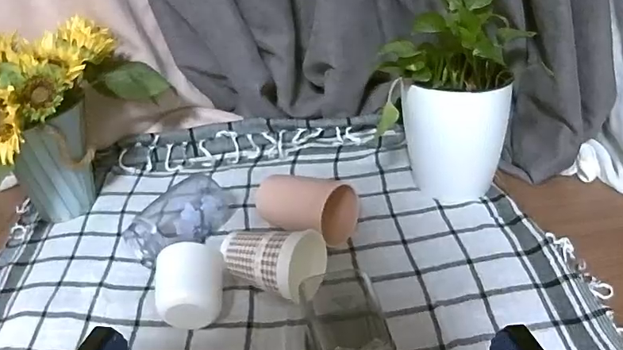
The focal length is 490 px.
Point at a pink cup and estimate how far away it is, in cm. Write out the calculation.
Location: (306, 205)
Opposite edges: (258, 186), (357, 222)
Span in pixels = √((357 − 258)² + (222 − 186)²) = 105 px
Real span ≈ 12.1 cm
Distance = focal length × real span ÷ span in pixels = 490 × 12.1 ÷ 105 = 56.5 cm
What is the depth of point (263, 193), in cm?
56.9
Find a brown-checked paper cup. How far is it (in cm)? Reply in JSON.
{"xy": [273, 260], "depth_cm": 45.0}
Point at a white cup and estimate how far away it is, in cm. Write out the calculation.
Location: (187, 284)
Opposite edges: (186, 329), (190, 242)
Span in pixels = √((190 − 186)² + (329 − 242)²) = 87 px
Real span ≈ 8.4 cm
Distance = focal length × real span ÷ span in pixels = 490 × 8.4 ÷ 87 = 47.3 cm
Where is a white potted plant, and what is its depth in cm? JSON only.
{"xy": [455, 144], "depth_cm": 54.7}
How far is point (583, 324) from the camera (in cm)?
39.9
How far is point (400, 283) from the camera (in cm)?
48.3
